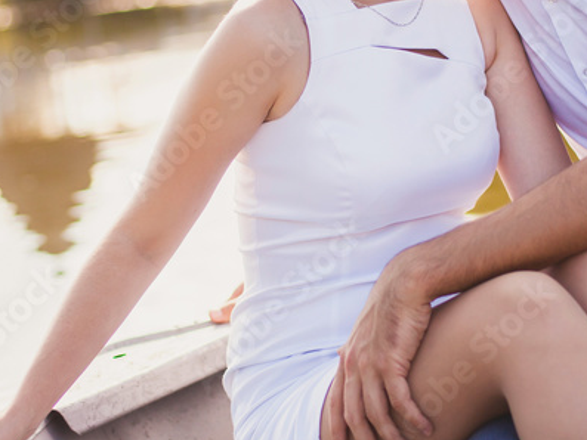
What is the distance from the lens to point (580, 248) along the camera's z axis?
5.07ft

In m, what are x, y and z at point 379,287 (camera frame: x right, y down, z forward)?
(0.11, 0.08, 1.52)

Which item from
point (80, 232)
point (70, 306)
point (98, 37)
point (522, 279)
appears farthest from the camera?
point (98, 37)

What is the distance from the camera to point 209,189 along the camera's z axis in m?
1.68

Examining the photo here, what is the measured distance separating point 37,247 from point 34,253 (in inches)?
3.5

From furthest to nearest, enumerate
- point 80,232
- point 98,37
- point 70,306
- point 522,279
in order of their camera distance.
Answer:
1. point 98,37
2. point 80,232
3. point 70,306
4. point 522,279

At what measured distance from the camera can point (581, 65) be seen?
1810 millimetres

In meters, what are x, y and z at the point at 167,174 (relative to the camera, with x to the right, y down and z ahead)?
(-0.17, -0.06, 1.65)

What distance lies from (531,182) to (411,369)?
425 mm

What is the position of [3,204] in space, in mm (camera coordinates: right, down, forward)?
(-1422, -82, 5927)

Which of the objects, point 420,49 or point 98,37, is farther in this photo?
point 98,37

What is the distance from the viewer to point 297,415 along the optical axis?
61.8 inches

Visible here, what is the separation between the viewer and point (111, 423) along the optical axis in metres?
2.03

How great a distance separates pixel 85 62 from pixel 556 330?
10610 millimetres

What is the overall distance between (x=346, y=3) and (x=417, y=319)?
499 mm

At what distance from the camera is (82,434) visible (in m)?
1.95

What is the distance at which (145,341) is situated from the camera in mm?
2221

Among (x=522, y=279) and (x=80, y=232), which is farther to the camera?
(x=80, y=232)

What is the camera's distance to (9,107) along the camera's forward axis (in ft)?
30.3

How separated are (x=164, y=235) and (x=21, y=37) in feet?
51.9

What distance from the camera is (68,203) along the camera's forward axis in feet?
18.6

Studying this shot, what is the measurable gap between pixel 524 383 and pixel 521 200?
28 centimetres
